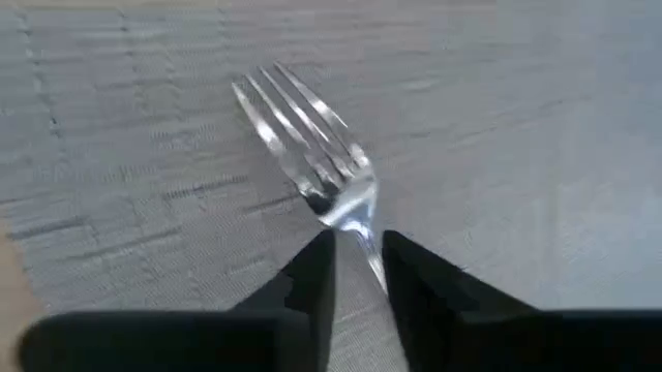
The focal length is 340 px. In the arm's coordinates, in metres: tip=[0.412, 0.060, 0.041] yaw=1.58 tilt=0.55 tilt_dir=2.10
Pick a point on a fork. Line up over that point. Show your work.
Fork: pixel (338, 186)
Spot straight below the gripper: (313, 226)
Error right in the picture ≈ 0.012 m
Error up in the picture ≈ 0.017 m
Picture right, in the arm's axes = (cos(yaw), sin(yaw)) = (cos(1.58), sin(1.58)) = (-0.009, 1.000)
Picture up, in the arm's axes = (-sin(yaw), cos(yaw)) = (-1.000, -0.009)
Move = error right × picture right + error up × picture up = 0.012 × (-0.009, 1.000) + 0.017 × (-1.000, -0.009) = (-0.017, 0.012) m
Target = tip + move = (0.412, 0.060) + (-0.017, 0.012) = (0.395, 0.072) m
Distance to move = √((-0.017)² + 0.012²) = 0.021 m
Lined up already (within 0.02 m)? 0.021 ≥ 0.02, so no
